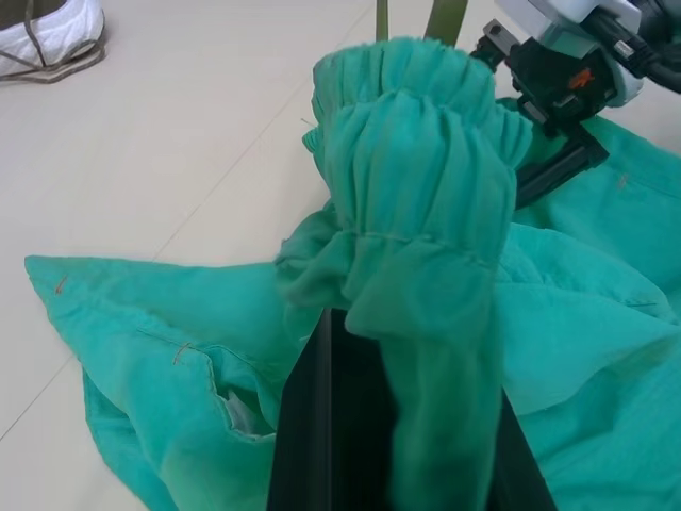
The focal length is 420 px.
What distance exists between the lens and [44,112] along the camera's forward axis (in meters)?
0.360

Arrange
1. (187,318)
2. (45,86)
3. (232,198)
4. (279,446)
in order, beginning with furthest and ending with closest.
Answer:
1. (45,86)
2. (232,198)
3. (187,318)
4. (279,446)

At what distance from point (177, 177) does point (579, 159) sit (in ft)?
0.864

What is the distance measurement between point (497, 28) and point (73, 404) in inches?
12.33

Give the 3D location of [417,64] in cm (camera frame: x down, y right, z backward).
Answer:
(-3.6, 1.4, -7.7)

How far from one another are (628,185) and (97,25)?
475mm

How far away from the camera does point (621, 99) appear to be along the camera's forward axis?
20.8 centimetres

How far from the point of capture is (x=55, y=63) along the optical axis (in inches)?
15.27

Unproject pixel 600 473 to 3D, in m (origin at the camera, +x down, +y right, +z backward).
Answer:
(0.077, 0.092, -0.147)

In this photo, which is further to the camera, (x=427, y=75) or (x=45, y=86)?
(x=45, y=86)

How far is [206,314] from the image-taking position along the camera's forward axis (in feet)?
0.689

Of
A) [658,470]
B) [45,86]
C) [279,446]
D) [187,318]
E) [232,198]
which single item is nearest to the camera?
[279,446]

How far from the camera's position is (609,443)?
14.8 cm

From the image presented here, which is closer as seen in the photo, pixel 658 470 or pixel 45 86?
pixel 658 470

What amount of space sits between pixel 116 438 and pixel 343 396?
18.2cm

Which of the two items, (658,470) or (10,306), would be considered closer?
(658,470)

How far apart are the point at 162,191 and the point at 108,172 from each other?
5.1 cm

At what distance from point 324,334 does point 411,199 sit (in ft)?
0.085

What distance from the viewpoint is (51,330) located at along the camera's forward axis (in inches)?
9.32

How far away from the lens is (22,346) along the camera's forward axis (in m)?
0.231

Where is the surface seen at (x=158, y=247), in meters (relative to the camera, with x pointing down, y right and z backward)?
(-0.007, -0.118, -0.270)

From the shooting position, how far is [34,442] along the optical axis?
0.203 metres

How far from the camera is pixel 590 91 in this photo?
0.688 ft
